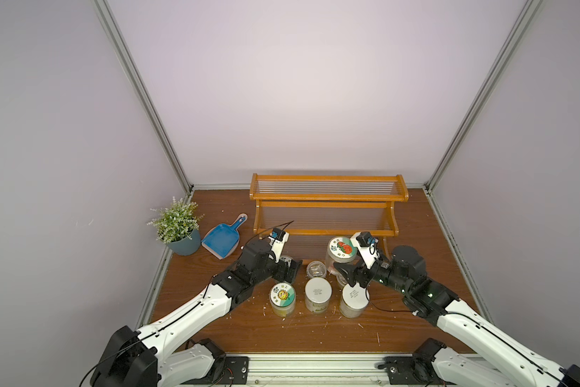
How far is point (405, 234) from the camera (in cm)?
109.5
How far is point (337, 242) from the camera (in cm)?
74.7
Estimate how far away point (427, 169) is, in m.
1.190
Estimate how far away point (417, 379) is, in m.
0.723
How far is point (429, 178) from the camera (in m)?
1.242
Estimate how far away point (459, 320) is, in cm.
50.1
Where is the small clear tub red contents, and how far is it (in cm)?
(315, 268), 89.3 cm
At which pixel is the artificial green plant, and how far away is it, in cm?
(176, 221), 89.0 cm
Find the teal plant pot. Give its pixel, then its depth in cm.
(188, 246), 91.5 cm
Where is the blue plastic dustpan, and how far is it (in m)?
(221, 240), 1.048 m
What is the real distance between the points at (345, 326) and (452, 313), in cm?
39.6
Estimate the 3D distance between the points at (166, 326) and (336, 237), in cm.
48.0
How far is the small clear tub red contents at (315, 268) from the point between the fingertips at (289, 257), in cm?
12.6
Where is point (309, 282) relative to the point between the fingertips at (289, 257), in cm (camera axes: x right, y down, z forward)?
6.4, 8.1, 0.1
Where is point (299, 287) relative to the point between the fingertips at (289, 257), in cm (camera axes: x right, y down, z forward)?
3.2, 9.9, 0.1
